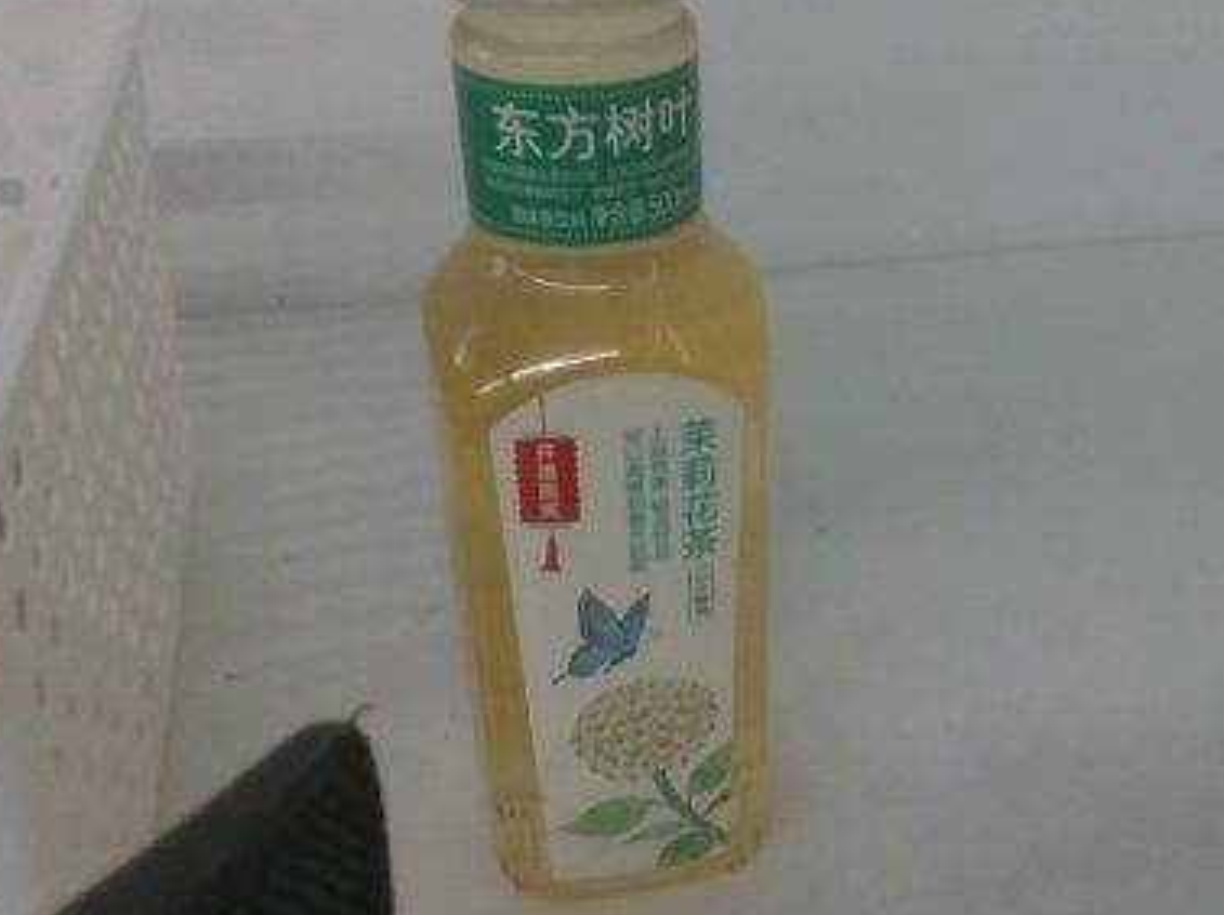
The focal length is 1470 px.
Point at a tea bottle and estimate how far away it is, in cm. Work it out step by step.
Location: (605, 423)
Edges: (435, 383), (766, 368)
Span in pixels = sqrt((766 - 435)**2 + (383 - 368)**2) = 331 px
True span ~ 5.6 cm
Distance from the camera = focal length * true span / span in pixels = 1470 * 5.6 / 331 = 24.9 cm
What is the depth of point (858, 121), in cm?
56.0
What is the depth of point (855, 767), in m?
0.351
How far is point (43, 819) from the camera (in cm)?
23.5
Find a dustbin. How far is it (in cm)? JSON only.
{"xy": [21, 511], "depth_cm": 22.7}
